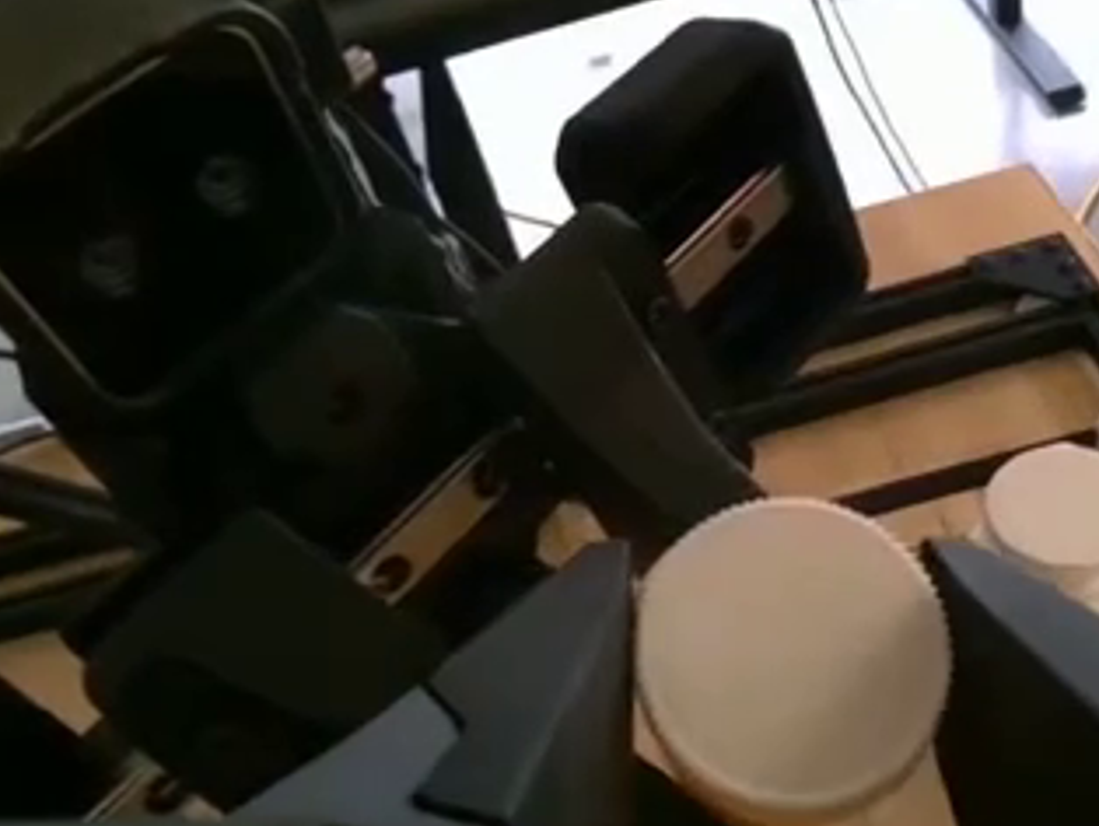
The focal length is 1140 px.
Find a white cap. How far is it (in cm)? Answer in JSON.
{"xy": [792, 652], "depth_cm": 9.3}
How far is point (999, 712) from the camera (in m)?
0.085
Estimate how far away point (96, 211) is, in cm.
14.3
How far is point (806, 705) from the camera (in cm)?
9.2
